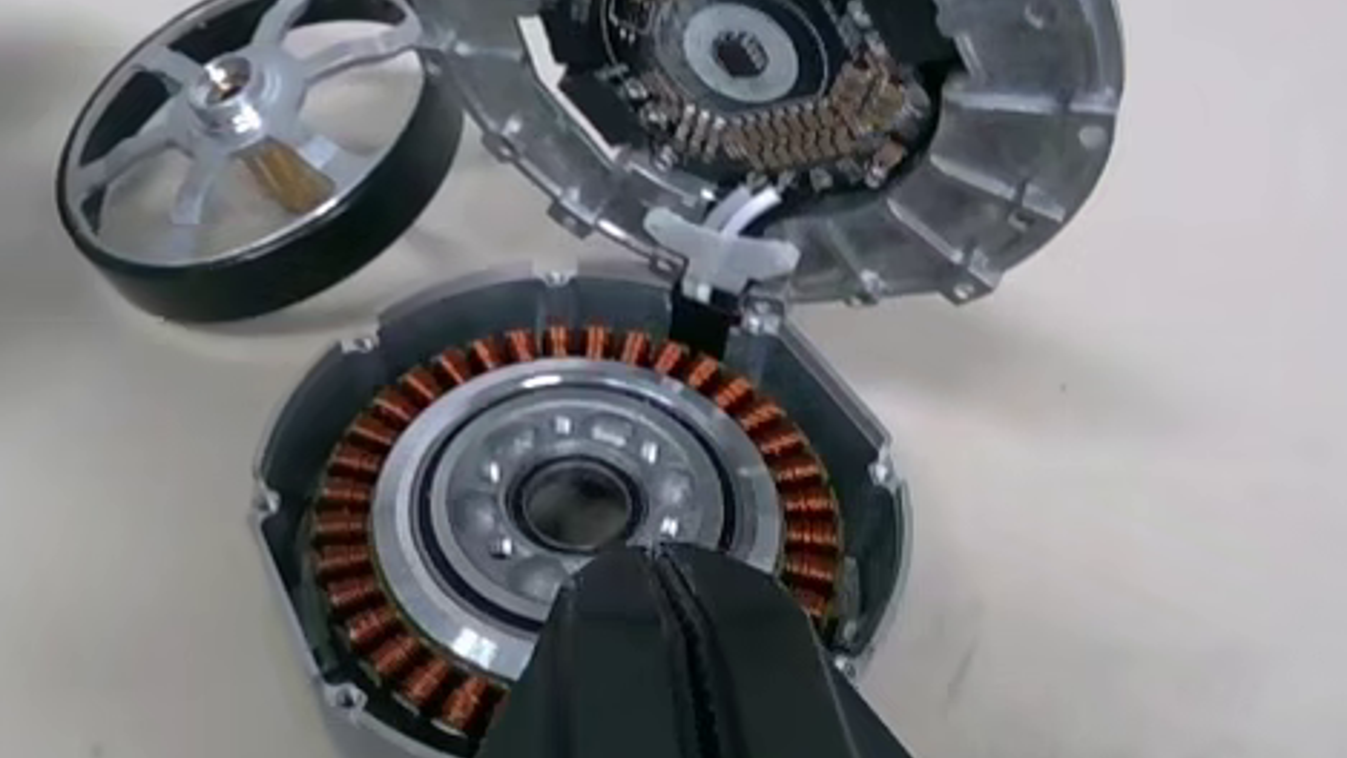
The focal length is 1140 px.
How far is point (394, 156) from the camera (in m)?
0.204
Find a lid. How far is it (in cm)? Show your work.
Pixel: (768, 15)
Opposite edges: (423, 35), (1121, 35)
Size in pixels = 1121 - 423 = 698 px
Real size ≈ 8.9 cm
Depth = focal length * real size / size in pixels = 1140 * 8.9 / 698 = 14.5 cm
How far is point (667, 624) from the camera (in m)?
0.078
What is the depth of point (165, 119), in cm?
22.3
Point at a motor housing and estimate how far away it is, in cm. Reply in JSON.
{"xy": [578, 506], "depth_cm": 17.4}
